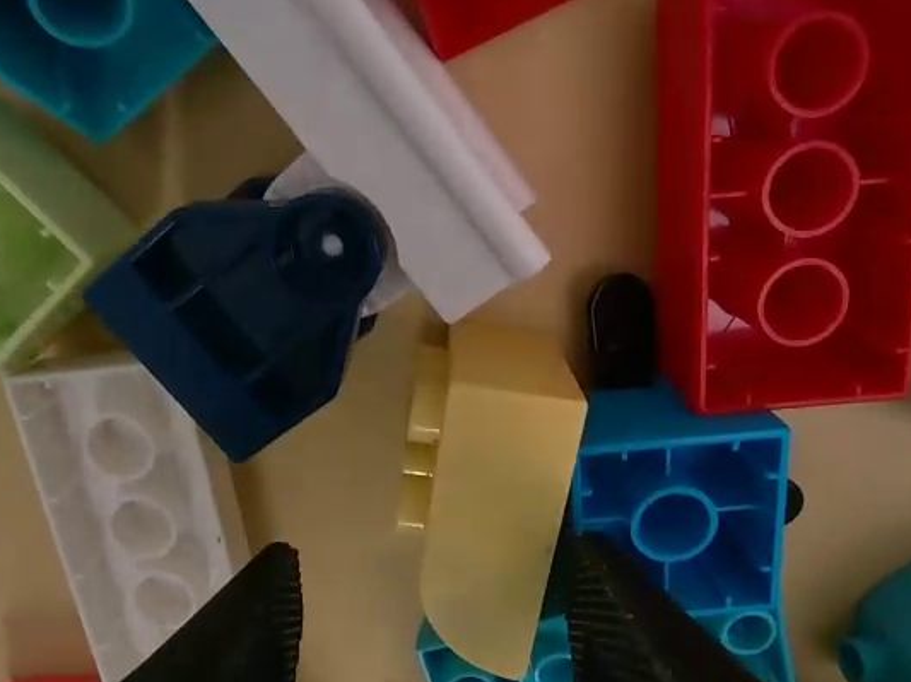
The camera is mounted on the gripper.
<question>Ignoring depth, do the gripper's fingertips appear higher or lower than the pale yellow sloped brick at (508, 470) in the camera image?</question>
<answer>lower</answer>
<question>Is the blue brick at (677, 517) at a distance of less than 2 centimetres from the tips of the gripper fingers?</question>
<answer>no</answer>
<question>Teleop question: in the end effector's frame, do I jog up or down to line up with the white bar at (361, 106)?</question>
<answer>up</answer>
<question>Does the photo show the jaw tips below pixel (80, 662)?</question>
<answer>no</answer>
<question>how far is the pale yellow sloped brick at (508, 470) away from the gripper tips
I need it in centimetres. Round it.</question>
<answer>~2 centimetres</answer>
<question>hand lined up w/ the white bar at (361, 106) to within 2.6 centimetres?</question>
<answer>no</answer>
